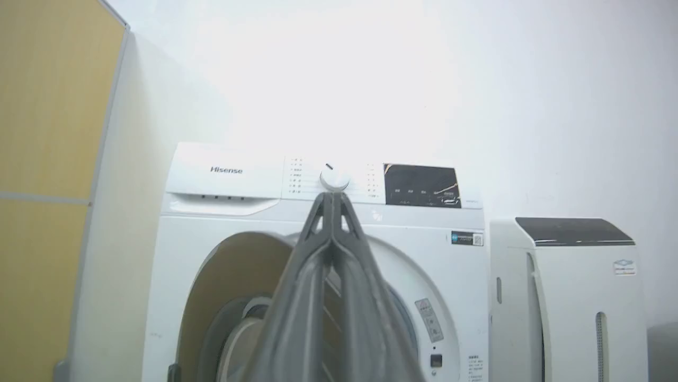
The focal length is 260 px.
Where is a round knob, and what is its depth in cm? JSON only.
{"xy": [335, 180], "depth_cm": 48.5}
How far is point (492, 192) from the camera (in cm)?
95.3
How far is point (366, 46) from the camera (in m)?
1.007
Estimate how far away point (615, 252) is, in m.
0.691
